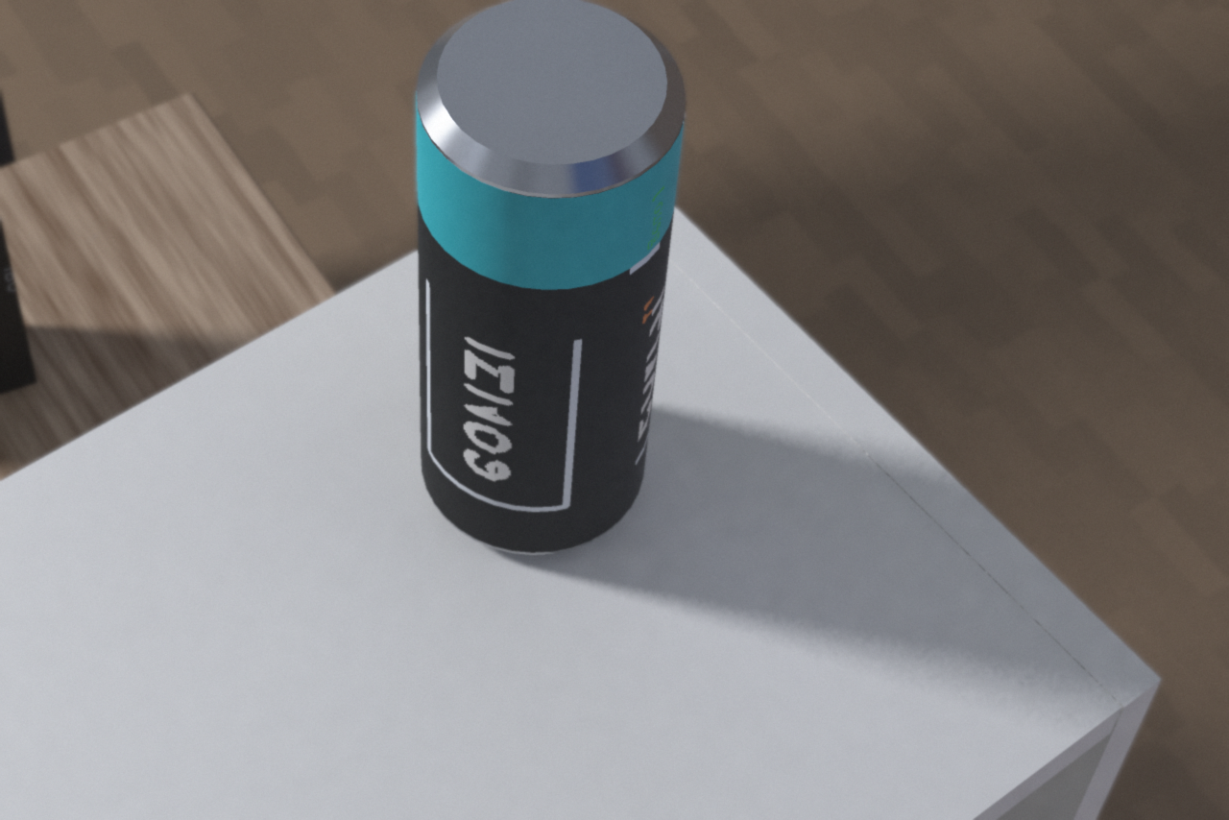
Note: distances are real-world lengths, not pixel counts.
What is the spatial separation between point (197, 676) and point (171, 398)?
3.06 inches

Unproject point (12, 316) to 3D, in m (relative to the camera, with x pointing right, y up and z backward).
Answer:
(-0.251, 0.039, -1.026)

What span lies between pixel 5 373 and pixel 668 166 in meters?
0.632

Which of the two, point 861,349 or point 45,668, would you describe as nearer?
point 45,668

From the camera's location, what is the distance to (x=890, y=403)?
1.855 meters

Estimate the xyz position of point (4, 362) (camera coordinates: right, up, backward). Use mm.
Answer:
(-259, 20, -1046)

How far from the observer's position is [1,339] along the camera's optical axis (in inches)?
40.70

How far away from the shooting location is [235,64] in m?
2.023

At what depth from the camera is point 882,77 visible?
205.6 cm

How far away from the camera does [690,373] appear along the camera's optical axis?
608mm

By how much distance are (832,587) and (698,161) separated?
143.6 cm

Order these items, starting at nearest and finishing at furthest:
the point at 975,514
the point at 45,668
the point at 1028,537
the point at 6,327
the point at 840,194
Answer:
the point at 45,668 → the point at 975,514 → the point at 6,327 → the point at 1028,537 → the point at 840,194

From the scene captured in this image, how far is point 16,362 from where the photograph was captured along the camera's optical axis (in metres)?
1.049

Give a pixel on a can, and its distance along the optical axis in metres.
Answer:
[542, 266], 0.485 metres

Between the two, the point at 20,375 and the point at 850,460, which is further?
the point at 20,375

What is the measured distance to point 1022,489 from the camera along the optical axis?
1.815m

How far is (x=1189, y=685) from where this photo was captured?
67.84 inches

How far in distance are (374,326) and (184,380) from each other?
0.160 feet
